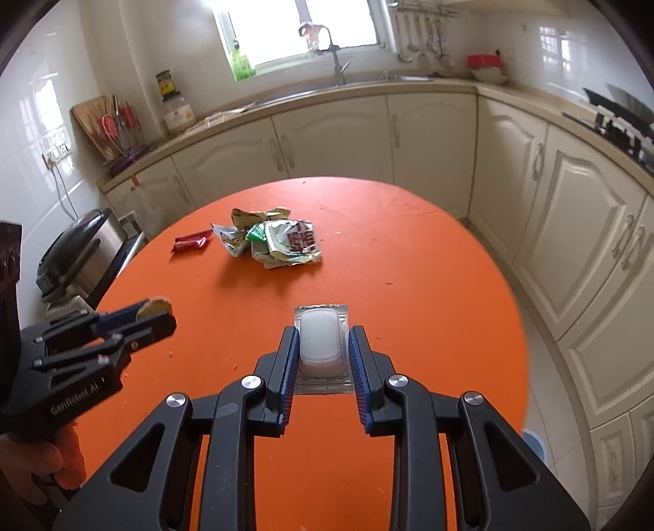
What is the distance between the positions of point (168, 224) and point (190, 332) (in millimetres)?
918

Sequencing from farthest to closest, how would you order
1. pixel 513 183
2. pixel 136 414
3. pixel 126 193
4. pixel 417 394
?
pixel 126 193 > pixel 513 183 > pixel 136 414 > pixel 417 394

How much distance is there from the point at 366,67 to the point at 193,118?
0.901m

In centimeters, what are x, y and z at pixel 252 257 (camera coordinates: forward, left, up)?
(26.7, 7.3, 1.2)

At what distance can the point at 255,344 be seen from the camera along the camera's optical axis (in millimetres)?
189

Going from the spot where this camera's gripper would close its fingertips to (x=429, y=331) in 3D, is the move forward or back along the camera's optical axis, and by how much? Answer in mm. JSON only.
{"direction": "forward", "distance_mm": 35}

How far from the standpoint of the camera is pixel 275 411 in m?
0.069

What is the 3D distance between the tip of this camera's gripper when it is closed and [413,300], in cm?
9.2

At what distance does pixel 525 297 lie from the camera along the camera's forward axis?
0.737 m

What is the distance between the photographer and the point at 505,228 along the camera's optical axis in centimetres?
79.5

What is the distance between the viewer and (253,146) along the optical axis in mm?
769

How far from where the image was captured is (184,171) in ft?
2.581

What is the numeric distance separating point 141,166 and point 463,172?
4.292ft

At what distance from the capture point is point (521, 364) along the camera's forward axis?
0.123 meters

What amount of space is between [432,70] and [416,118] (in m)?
0.623

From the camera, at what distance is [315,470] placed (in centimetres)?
11.5

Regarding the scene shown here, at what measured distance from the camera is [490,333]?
14.8 cm

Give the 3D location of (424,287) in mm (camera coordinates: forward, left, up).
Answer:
(192, -84, -15)

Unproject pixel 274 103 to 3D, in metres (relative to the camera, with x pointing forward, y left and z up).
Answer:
(0.689, 0.149, 0.542)

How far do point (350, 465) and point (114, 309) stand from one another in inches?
13.59

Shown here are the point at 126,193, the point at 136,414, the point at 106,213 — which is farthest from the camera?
the point at 126,193

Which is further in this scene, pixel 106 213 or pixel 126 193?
pixel 126 193

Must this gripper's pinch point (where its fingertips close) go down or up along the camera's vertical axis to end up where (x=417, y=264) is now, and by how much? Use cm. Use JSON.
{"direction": "up", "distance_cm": 4.0}

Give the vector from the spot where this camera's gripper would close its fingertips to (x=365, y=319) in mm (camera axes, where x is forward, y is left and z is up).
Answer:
(56, -32, -1)

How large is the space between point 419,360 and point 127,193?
3.724ft

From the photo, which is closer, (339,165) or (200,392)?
(200,392)

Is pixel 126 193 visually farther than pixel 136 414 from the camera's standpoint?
Yes
